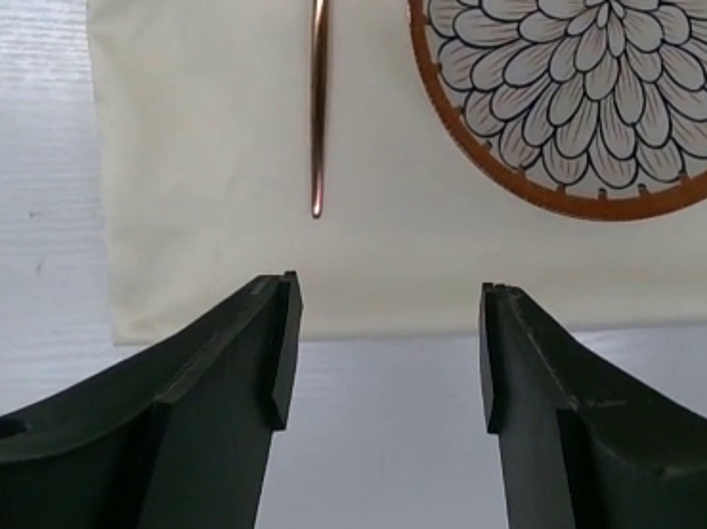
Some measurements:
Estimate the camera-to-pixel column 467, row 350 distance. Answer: 40.2 centimetres.
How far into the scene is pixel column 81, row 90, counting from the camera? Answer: 34.3 centimetres.
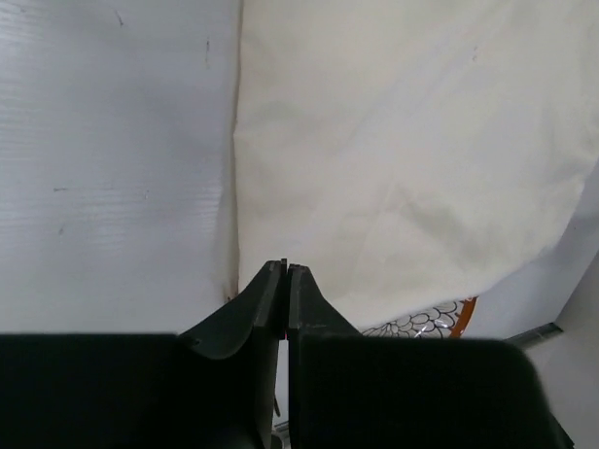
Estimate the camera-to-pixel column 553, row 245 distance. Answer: 54.4 centimetres.
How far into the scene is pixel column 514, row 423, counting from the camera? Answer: 3.0 centimetres.
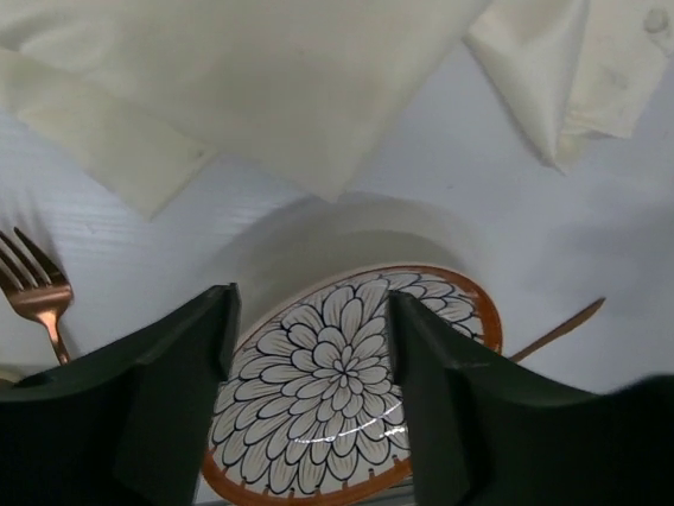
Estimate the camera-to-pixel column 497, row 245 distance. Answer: 31.7 centimetres.
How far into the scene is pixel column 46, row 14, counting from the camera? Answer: 16.3 centimetres.
